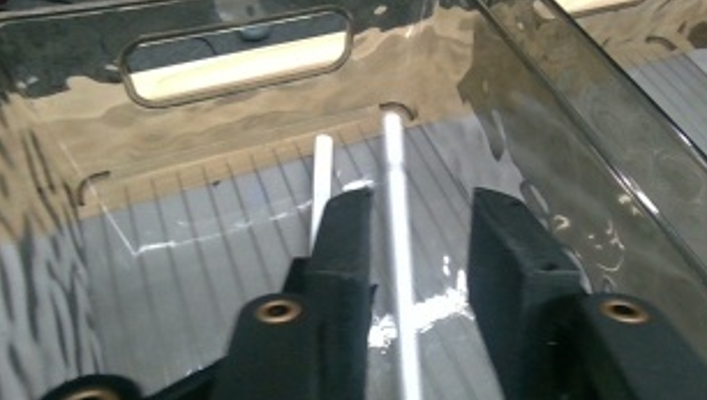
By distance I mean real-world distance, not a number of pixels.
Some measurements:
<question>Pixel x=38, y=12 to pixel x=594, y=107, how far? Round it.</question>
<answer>The distance is about 18 cm.</answer>
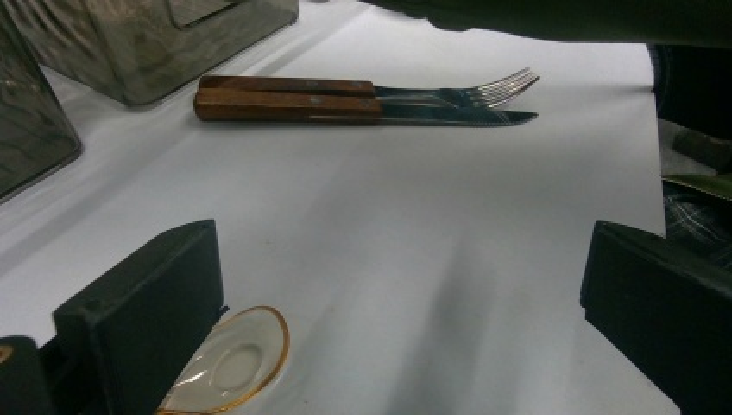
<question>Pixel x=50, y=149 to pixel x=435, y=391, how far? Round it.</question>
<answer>The distance is about 19 cm.</answer>
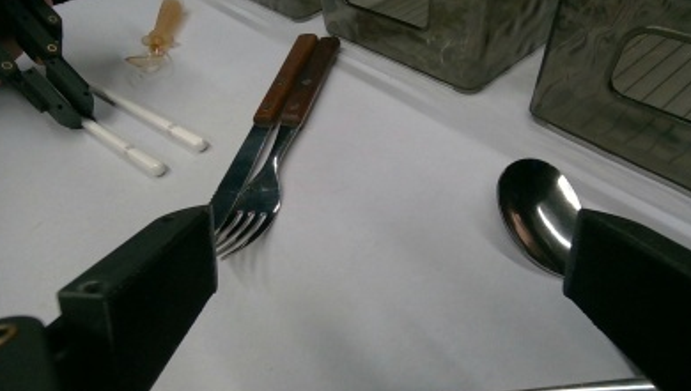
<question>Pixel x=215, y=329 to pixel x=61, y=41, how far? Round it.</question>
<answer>The distance is about 25 cm.</answer>
